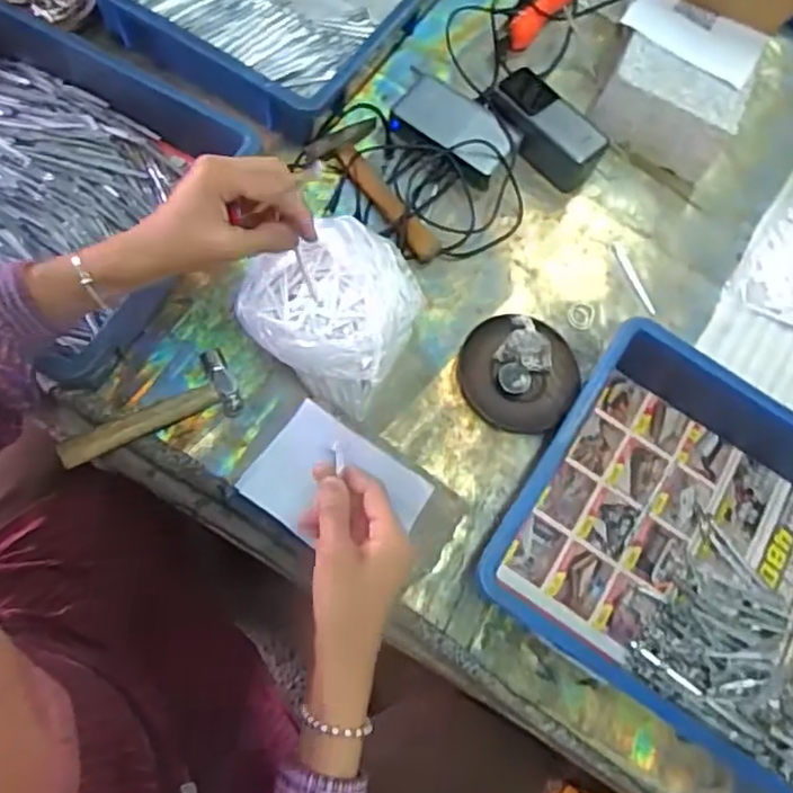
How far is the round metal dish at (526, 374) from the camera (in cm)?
65.8
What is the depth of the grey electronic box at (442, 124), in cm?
74.5
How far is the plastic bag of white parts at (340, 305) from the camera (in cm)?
62.2
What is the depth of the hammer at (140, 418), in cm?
59.8
